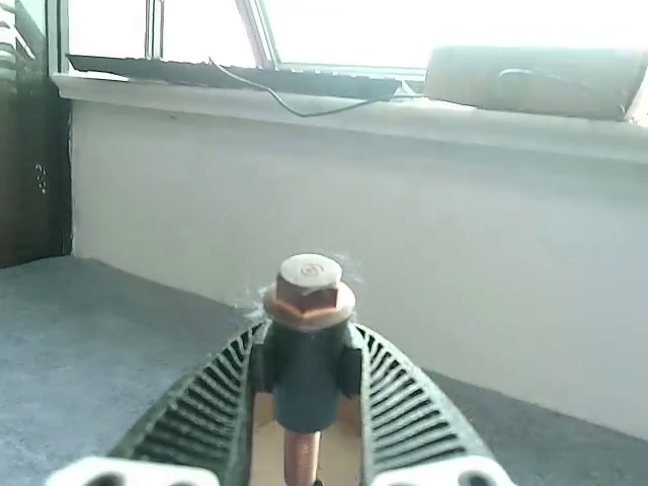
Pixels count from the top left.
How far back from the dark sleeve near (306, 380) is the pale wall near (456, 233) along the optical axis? 0.346 m
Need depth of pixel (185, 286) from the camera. 0.633 m
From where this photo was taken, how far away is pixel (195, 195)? 0.602 m
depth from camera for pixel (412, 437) 0.084 m
